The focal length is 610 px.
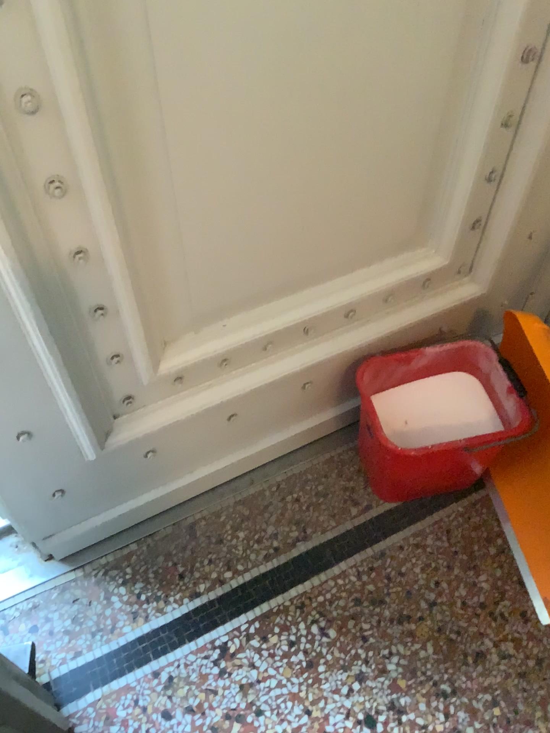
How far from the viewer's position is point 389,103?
33.9 inches

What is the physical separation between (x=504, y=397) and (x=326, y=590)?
516 millimetres

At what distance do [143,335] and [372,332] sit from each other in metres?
0.49

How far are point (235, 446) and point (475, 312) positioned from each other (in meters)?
0.64

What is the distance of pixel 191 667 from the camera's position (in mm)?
1124

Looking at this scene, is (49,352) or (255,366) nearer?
(49,352)

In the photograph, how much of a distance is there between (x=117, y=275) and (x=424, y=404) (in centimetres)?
74

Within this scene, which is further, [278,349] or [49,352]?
[278,349]

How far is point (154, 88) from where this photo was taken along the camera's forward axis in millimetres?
692

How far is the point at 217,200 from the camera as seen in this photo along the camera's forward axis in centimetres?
85

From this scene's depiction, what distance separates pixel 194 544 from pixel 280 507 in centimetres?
20

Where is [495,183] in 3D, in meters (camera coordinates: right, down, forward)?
(0.40, -0.32, 1.10)

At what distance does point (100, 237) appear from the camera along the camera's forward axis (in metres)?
0.77

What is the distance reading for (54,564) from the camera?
1.24 meters

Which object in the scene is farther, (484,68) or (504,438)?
(504,438)

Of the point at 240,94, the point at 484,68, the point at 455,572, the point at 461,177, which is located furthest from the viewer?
the point at 455,572

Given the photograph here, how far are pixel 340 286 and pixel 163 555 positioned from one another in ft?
2.16

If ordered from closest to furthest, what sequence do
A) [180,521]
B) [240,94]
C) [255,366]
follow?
[240,94] → [255,366] → [180,521]

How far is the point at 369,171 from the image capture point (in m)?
0.94

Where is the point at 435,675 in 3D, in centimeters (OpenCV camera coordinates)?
(29, 58, 111)

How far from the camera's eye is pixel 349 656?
113cm

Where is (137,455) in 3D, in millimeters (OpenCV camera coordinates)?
(-257, 182, 1148)

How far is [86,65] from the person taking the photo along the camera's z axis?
624 millimetres
